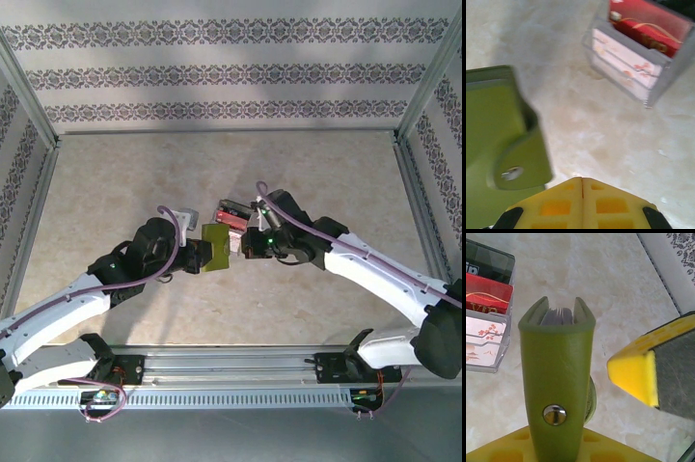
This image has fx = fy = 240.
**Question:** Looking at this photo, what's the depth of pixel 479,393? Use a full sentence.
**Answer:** As far as I can tell, pixel 479,393 is 0.253 m from the camera.

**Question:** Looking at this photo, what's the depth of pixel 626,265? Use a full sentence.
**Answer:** As far as I can tell, pixel 626,265 is 0.565 m from the camera.

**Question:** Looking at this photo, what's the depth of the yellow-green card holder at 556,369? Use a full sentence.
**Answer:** As far as I can tell, the yellow-green card holder at 556,369 is 0.054 m from the camera.

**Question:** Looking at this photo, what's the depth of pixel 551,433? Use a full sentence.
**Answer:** As far as I can tell, pixel 551,433 is 0.060 m from the camera.

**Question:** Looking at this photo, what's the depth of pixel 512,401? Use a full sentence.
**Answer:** As far as I can tell, pixel 512,401 is 0.273 m from the camera.

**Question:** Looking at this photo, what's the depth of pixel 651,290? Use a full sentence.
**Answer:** As far as I can tell, pixel 651,290 is 0.590 m from the camera.

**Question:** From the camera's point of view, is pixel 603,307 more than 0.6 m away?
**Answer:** no

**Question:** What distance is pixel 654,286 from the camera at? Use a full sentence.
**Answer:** The estimated depth of pixel 654,286 from the camera is 0.607 m.

